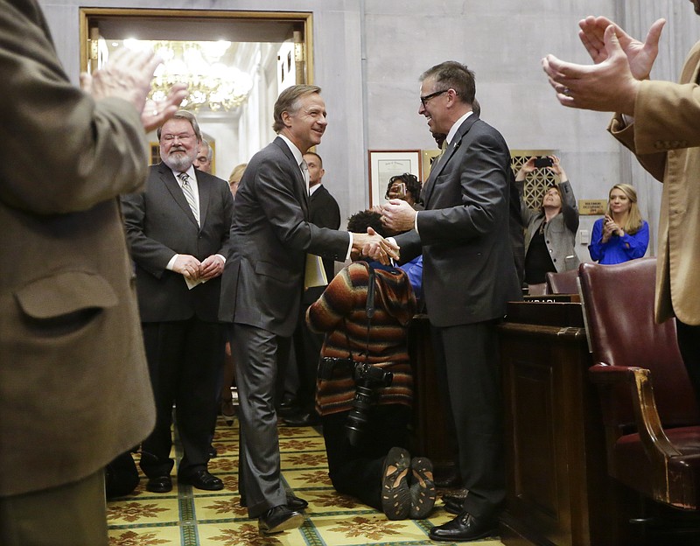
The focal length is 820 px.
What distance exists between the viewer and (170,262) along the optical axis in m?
4.20

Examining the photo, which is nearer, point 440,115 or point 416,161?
point 440,115

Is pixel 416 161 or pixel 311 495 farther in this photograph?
pixel 416 161

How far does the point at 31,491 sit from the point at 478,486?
2.45 m

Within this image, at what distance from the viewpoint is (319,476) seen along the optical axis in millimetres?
4531

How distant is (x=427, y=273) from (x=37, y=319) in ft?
8.11

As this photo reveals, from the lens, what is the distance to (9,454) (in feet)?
4.04

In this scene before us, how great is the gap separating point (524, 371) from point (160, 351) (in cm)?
198

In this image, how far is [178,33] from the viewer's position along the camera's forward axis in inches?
281

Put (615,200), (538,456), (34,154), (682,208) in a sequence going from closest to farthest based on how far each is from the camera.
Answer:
(34,154) → (682,208) → (538,456) → (615,200)

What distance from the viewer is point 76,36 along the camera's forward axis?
6449mm

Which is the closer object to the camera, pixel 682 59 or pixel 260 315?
pixel 260 315

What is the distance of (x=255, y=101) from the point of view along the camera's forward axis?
49.6 ft

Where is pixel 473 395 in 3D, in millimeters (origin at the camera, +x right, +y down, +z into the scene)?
(516, 509, 3422)

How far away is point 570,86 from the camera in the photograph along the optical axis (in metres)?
1.73

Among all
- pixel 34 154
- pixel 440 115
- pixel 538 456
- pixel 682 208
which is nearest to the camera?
pixel 34 154

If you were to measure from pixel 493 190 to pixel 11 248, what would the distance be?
2470mm

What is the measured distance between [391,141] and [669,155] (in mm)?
5103

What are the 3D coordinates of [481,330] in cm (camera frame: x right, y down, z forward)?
(55, 24, 343)

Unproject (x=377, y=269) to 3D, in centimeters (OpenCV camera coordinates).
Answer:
(13, -1, 388)

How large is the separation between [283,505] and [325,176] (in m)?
3.76

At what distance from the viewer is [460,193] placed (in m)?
3.59

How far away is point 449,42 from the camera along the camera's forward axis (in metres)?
7.02
